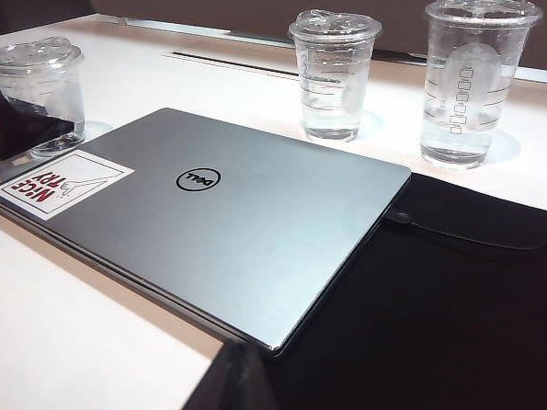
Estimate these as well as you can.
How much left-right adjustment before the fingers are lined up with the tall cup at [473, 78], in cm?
17.0 to the right

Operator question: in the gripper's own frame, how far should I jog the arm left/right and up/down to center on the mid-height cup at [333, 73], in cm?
5.4 to the right, 3.4 down

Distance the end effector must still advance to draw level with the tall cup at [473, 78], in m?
0.305

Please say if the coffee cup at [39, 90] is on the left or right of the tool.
left

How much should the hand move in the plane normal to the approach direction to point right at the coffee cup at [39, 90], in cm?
24.3 to the left, 5.0 down

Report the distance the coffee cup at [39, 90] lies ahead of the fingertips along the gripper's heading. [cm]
35.1

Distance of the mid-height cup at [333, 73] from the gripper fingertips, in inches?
14.6

